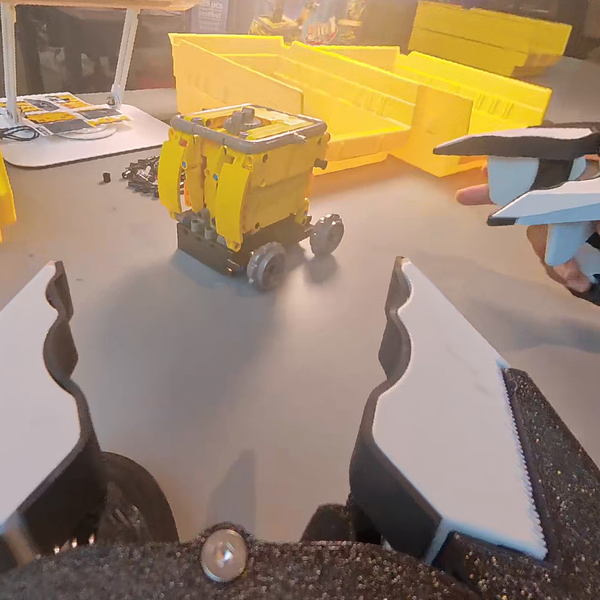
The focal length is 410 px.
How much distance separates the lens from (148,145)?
0.48 meters

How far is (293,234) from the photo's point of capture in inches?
14.12

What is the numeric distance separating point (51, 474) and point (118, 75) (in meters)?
0.59

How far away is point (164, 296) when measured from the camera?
0.29 m

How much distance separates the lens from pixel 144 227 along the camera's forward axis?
13.92 inches

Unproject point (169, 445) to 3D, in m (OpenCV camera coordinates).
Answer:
(-0.070, 0.076, 0.206)

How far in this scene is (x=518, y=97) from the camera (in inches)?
26.37

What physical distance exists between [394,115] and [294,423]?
0.48 metres

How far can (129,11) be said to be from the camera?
1.488 ft

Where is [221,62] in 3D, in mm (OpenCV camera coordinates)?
(-99, -290, 486)

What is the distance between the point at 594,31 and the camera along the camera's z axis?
3.09 meters

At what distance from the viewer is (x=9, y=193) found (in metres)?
0.26

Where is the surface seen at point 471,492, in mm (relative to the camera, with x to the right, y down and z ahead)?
(26, 30, 69)

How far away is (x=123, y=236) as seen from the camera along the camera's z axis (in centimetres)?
33.7

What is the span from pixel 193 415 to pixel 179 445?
2.0cm
